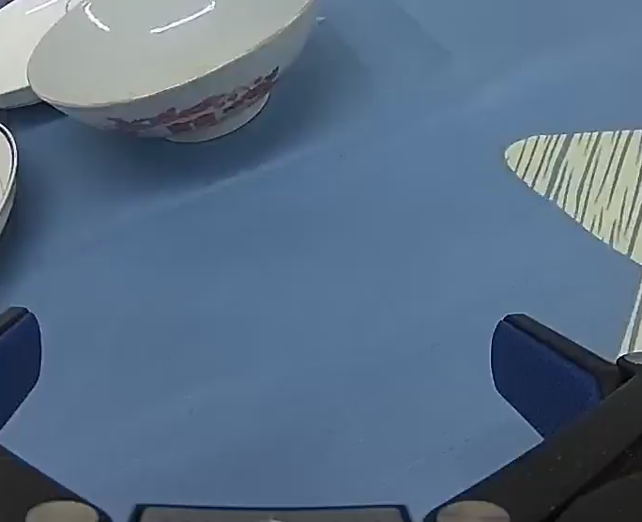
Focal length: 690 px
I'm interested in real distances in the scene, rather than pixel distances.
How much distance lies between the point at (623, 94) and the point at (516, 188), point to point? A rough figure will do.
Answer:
Around 74 millimetres
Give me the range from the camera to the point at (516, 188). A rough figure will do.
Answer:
Around 260 millimetres
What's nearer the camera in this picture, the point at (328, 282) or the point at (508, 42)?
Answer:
The point at (328, 282)
